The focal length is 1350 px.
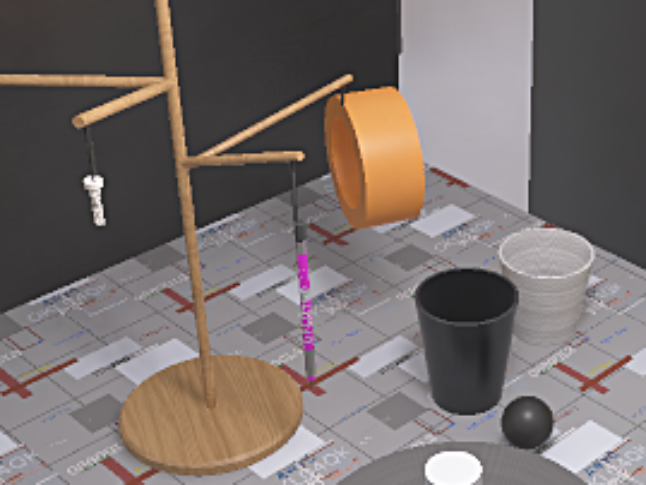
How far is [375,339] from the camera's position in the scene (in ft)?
4.016

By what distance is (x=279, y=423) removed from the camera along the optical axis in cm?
111.0

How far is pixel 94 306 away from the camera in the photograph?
1.299 metres

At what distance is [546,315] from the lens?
1172 millimetres
